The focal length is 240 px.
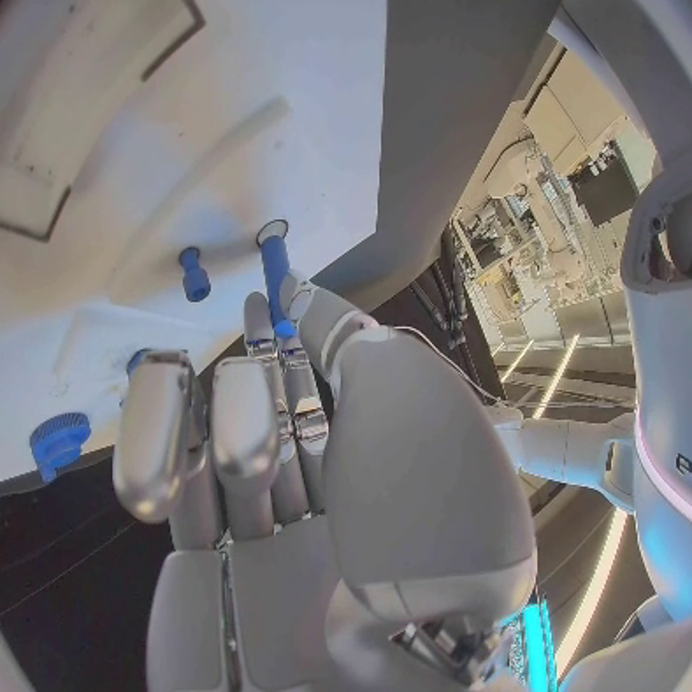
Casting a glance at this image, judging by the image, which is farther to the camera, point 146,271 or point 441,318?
point 441,318

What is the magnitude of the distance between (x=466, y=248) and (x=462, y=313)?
2.545m

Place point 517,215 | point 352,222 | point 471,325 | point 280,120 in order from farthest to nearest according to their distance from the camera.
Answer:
point 517,215 > point 471,325 > point 352,222 > point 280,120

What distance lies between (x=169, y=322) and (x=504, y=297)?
355.4cm

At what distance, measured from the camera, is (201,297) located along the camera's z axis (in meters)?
0.106

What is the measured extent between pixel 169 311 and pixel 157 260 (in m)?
0.043

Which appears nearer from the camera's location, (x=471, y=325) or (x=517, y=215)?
(x=471, y=325)

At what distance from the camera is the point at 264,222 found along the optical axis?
12.9cm

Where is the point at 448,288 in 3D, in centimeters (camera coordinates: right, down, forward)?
(29.7, -13.6, 64.8)

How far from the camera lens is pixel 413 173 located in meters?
0.184

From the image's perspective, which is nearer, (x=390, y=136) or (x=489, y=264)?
(x=390, y=136)

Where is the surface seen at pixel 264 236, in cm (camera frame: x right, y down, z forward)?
(-5.0, -5.4, 13.5)

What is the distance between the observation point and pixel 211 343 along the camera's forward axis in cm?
20.8

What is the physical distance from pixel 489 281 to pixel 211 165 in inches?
131.64

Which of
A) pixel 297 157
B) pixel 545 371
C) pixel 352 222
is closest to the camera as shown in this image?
pixel 297 157

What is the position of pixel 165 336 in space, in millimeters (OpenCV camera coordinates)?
(-130, -8, 144)

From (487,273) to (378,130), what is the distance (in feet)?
10.325

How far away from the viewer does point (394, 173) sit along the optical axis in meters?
0.169

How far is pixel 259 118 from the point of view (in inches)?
3.02

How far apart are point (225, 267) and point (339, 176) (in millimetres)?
85

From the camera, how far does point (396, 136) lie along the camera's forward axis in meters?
0.133

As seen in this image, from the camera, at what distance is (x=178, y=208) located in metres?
0.083

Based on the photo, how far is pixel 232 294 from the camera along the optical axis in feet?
0.547
